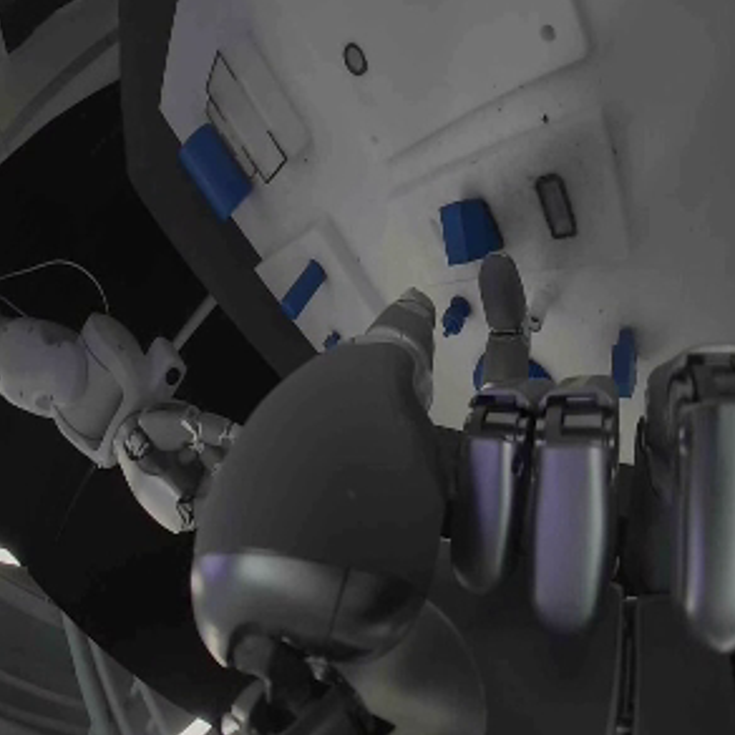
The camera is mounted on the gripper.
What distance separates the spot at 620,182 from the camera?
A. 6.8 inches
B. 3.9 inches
B
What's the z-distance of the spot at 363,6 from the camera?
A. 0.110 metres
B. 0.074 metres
A
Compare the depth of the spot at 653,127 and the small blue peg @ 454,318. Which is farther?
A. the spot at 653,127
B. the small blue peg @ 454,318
B
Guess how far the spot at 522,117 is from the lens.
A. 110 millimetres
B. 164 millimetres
A
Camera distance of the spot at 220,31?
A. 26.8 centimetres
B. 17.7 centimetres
B
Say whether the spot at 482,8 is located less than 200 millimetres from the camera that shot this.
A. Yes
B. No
A
